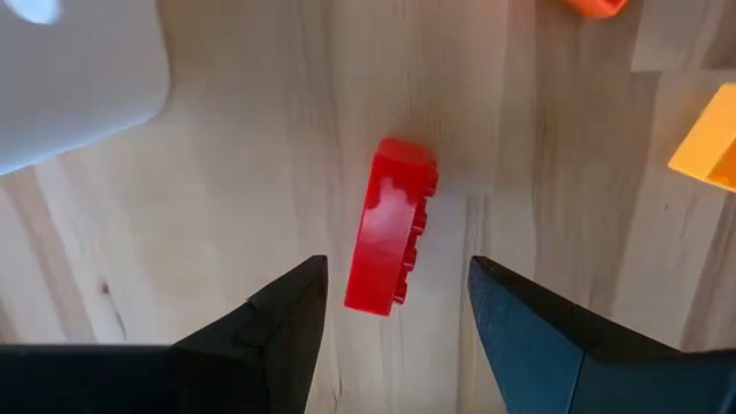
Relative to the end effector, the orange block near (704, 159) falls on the right.
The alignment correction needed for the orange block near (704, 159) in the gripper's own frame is 10.2 centimetres right and 2.9 centimetres up.
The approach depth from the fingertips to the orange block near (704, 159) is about 2.7 centimetres.
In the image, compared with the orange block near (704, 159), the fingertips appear lower.
